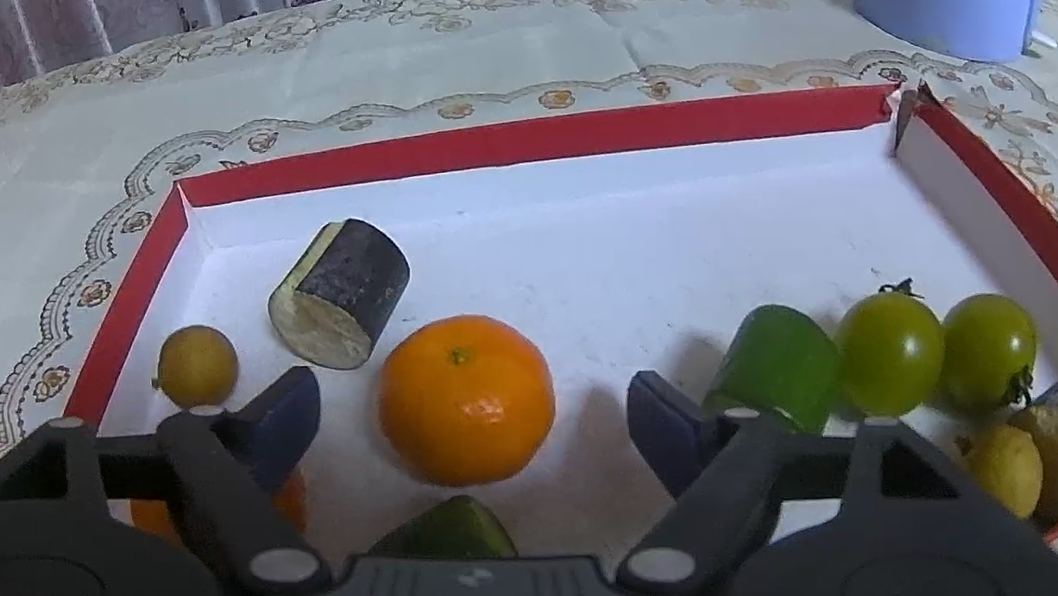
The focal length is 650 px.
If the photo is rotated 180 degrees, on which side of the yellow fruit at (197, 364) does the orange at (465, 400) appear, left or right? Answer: left
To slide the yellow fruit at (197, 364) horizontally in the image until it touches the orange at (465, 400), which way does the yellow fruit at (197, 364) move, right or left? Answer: right
